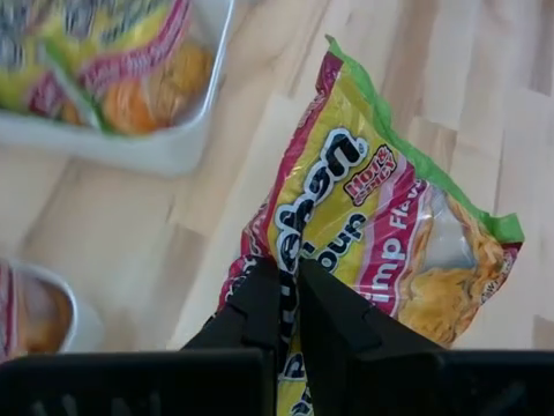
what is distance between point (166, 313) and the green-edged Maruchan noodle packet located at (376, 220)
About 0.200m.
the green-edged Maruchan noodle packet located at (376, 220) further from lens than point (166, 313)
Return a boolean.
False
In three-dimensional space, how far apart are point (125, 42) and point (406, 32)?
About 0.295m.
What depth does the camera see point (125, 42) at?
About 0.238m.
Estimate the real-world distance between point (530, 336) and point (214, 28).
About 0.351m.
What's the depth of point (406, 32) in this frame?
About 0.401m.
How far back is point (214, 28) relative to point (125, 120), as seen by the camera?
About 0.046m.
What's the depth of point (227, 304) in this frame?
About 0.076m.
